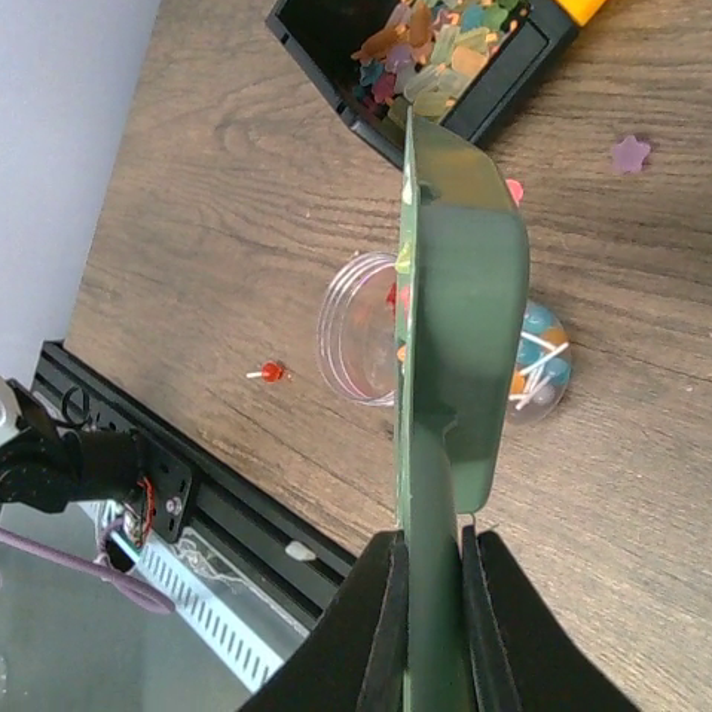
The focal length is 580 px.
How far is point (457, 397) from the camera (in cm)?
11.5
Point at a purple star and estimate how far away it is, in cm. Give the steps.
Location: (630, 153)
Edges: (631, 136), (631, 173)
Size in the image = 173 - 136 = 37 px
Physical size ≈ 2.0 cm
Depth = focal length · physical size / size in the image = 580 · 2.0 / 37 = 31.4 cm
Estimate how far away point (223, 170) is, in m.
0.547
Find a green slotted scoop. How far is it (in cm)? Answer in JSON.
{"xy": [463, 265], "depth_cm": 10.6}
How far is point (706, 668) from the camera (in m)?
0.256
